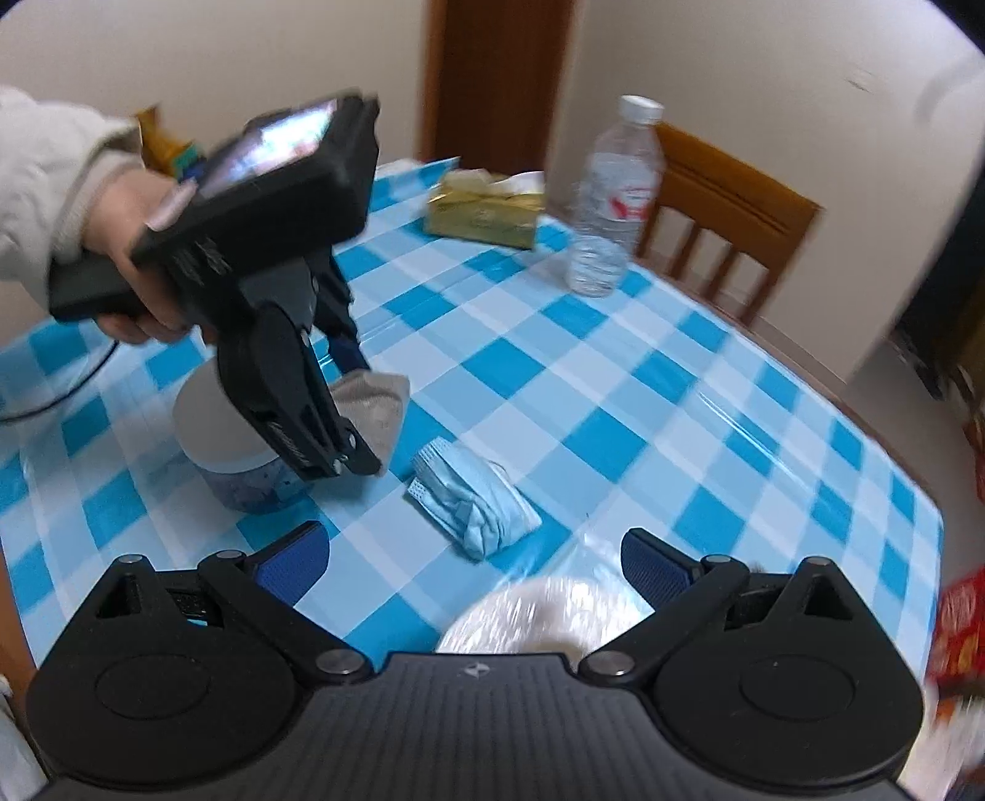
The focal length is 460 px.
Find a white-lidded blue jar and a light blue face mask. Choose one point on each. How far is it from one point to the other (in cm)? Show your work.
White-lidded blue jar: pixel (241, 468), depth ≈ 24.0 cm
Light blue face mask: pixel (470, 496), depth ≈ 28.1 cm
Offset in the image plane ≈ 13.4 cm
Depth offset = 28.1 - 24.0 = 4.1 cm
Total distance = sqrt(offset in the image plane^2 + depth offset^2) = sqrt(13.4^2 + 4.1^2) = 14.0 cm
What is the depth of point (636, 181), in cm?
35.8
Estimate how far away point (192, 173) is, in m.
0.14
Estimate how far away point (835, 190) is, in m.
1.17
